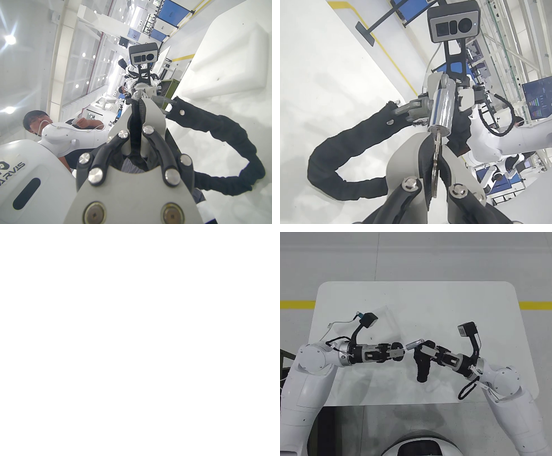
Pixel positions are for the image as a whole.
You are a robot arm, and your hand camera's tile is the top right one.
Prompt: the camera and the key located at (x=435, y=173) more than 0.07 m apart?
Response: yes

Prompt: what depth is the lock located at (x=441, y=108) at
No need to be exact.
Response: 0.13 m

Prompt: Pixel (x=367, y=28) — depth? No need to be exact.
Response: 2.65 m

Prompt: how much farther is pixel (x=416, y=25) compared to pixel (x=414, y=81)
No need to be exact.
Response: 0.54 m

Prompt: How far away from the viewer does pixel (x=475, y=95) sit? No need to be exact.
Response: 0.20 m

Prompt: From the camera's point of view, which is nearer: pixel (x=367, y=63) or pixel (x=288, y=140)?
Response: pixel (x=288, y=140)

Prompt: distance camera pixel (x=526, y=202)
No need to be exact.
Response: 0.30 m

